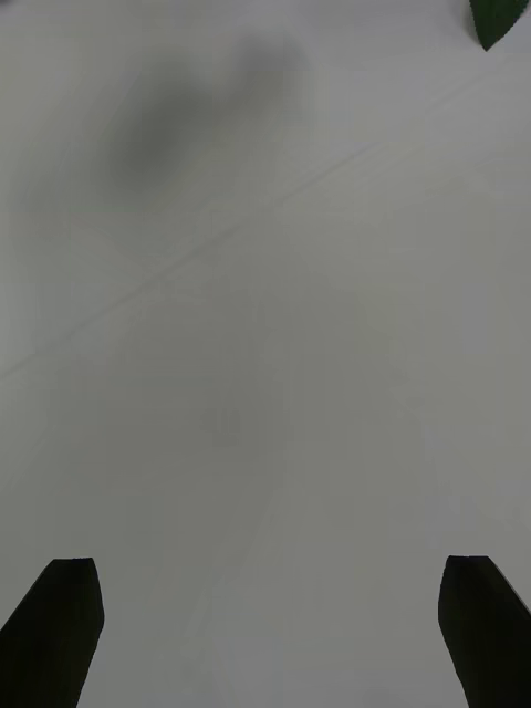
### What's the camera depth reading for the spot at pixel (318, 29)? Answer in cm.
36.1 cm

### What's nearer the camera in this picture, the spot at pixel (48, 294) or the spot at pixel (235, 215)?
the spot at pixel (235, 215)

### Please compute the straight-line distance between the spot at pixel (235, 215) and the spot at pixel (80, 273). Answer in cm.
15.2 cm

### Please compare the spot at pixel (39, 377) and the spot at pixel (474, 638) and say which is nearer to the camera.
the spot at pixel (474, 638)

